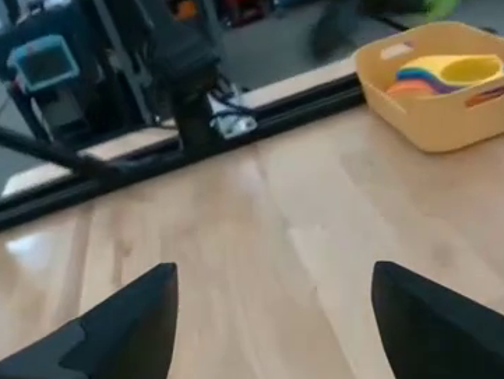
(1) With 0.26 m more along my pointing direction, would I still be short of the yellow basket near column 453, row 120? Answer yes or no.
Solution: yes
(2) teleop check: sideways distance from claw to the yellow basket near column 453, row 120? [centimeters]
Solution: 22.4 cm right
